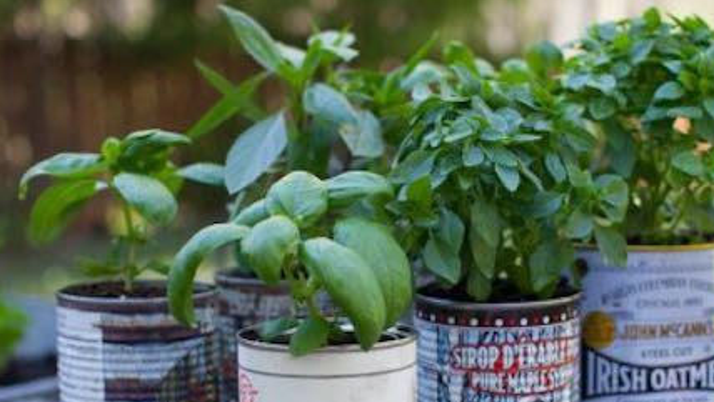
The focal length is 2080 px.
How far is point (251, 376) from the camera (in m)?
1.046
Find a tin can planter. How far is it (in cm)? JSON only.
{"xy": [658, 367], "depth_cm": 117.6}
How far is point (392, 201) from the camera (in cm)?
108.0
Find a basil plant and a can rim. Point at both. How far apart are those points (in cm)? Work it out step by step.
Basil plant: pixel (502, 180), depth ≈ 104.8 cm
Can rim: pixel (382, 344), depth ≈ 103.5 cm
Gap in the image plane ≈ 10.2 cm
Depth gap = 104.8 - 103.5 = 1.3 cm
Straight-line distance = sqrt(gap in the image plane^2 + depth gap^2) = sqrt(10.2^2 + 1.3^2) = 10.3 cm
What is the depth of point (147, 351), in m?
1.120
